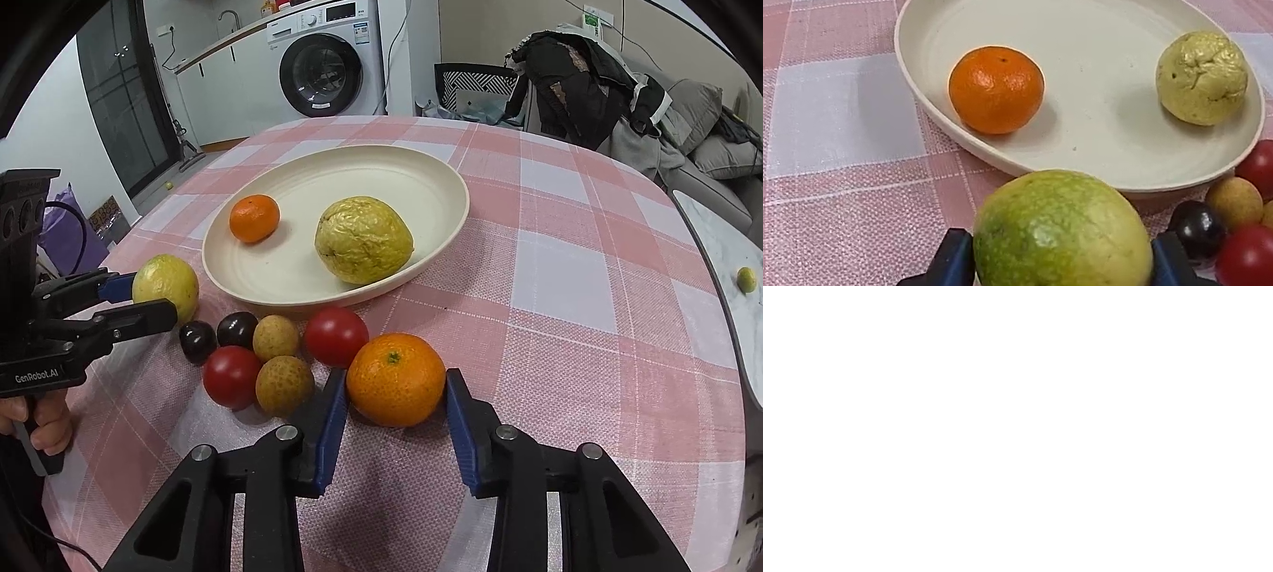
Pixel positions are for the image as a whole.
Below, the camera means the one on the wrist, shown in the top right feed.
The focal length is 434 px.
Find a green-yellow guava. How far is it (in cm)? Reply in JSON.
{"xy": [1062, 252], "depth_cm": 9.8}
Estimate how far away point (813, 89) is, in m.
0.189
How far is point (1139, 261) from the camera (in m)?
0.104
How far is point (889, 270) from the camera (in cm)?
13.7
